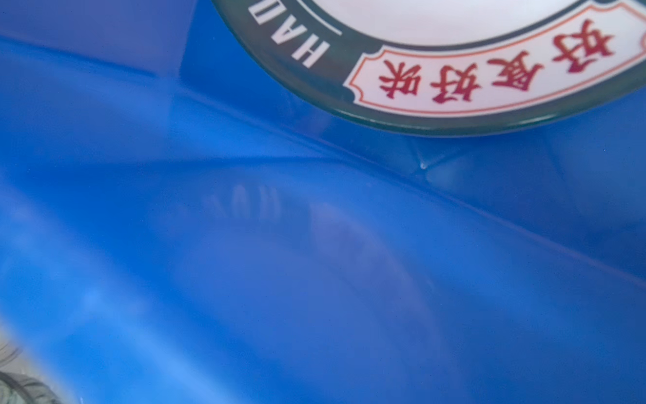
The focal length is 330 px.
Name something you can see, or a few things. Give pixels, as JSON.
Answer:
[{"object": "bin wall", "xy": [392, 279]}]

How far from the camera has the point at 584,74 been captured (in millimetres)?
68

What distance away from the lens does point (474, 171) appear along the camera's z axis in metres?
0.098

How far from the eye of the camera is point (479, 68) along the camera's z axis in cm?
8.2

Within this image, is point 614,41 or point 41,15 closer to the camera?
point 614,41

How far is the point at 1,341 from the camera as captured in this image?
0.737 feet

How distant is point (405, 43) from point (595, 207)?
2.76 inches

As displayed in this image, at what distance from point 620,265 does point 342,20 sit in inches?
4.15

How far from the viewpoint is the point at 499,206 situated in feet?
0.314

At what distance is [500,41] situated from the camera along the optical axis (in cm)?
8.1

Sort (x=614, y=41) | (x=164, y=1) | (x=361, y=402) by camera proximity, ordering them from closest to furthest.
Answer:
(x=361, y=402) < (x=614, y=41) < (x=164, y=1)

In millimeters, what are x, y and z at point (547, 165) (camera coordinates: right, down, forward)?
(66, -10, 89)

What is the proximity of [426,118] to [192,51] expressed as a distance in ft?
0.364

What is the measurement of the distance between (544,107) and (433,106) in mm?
26

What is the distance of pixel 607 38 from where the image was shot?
2.64 inches

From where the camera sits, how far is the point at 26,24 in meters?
0.100

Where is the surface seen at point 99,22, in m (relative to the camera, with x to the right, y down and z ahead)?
(-0.076, -0.058, 0.114)
